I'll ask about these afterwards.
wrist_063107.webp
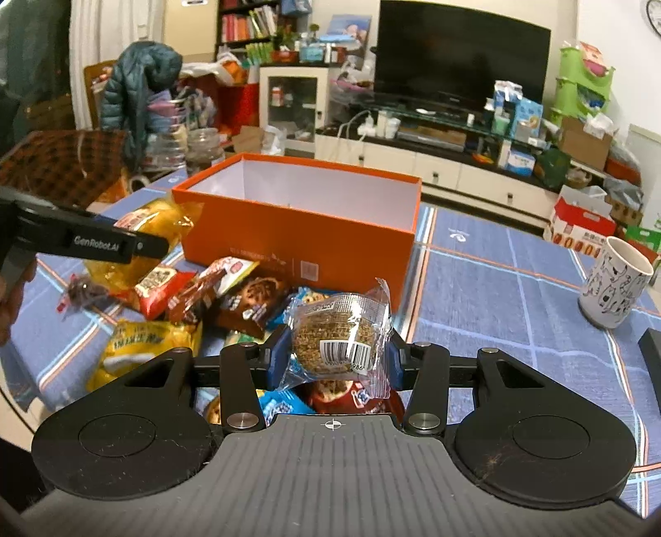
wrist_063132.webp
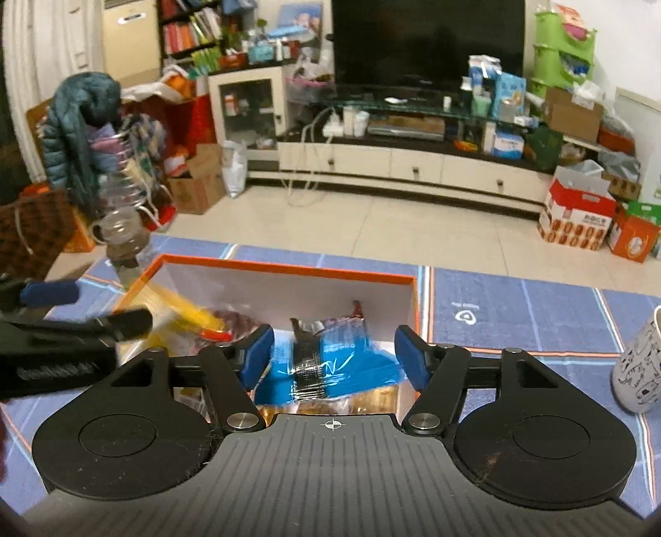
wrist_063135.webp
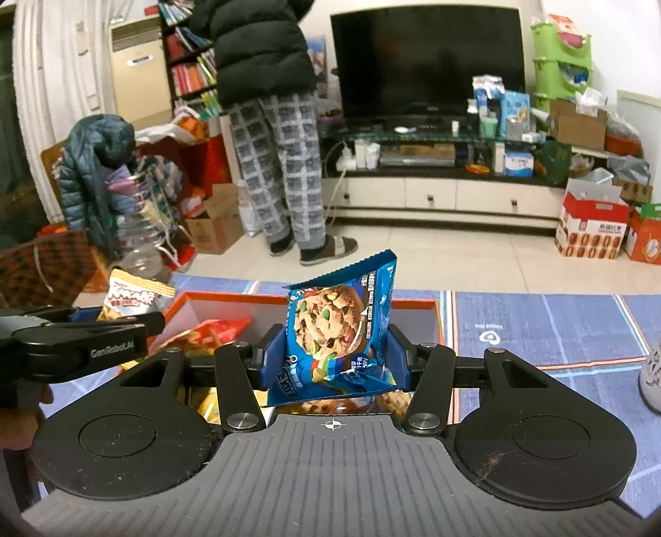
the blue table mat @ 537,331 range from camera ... 0.34 meters
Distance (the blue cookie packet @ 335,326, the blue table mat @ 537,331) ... 0.34 meters
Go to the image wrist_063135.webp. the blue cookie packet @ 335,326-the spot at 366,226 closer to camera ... The blue cookie packet @ 335,326
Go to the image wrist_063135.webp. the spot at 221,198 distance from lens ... 1.49 meters
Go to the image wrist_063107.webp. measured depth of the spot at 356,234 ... 0.29 meters
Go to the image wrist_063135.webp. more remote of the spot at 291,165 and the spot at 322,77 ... The spot at 322,77
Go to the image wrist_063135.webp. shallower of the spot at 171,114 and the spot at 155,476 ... The spot at 155,476
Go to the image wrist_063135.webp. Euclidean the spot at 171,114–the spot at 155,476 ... 2.48 meters
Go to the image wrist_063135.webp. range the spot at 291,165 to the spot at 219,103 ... 0.40 meters
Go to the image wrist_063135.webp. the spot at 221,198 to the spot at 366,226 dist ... 0.76 meters
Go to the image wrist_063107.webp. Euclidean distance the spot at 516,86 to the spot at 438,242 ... 1.45 meters
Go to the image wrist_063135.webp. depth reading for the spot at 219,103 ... 1.05 meters
